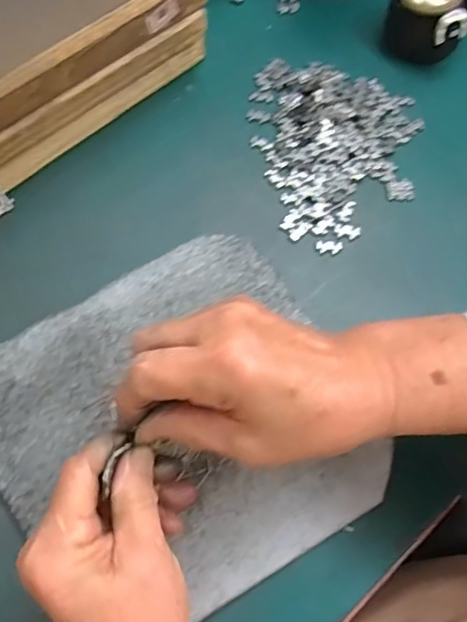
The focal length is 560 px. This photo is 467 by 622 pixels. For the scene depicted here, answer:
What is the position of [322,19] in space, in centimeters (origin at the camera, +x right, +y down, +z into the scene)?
(7.7, -25.2, 49.7)

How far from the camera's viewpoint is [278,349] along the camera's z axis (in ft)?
0.78

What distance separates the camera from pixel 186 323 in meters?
0.26

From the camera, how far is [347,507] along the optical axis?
32.1 cm

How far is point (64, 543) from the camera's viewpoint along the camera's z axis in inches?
9.32

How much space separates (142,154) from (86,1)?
0.353 ft

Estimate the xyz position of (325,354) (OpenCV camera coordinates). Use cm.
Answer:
(4.2, 2.0, 25.5)

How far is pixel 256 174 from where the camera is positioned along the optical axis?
43.1 centimetres

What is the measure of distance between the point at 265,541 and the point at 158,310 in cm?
16.0

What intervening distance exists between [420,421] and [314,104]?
11.31 inches

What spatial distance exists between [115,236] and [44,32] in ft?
0.47

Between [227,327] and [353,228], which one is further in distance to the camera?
[353,228]

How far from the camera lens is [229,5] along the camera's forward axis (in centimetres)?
50.3

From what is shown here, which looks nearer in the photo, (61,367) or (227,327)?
(227,327)

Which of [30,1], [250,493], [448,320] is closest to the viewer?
[448,320]

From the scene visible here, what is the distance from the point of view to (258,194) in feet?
1.39

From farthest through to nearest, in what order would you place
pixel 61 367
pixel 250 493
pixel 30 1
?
pixel 30 1 → pixel 61 367 → pixel 250 493

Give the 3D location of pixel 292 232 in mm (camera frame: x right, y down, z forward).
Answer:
(43, -56, 406)

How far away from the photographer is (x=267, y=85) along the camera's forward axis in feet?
1.52

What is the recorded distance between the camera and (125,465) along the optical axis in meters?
0.27

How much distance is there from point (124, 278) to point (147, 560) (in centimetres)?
19.7

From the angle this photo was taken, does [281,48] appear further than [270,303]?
Yes

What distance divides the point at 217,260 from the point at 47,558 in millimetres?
219
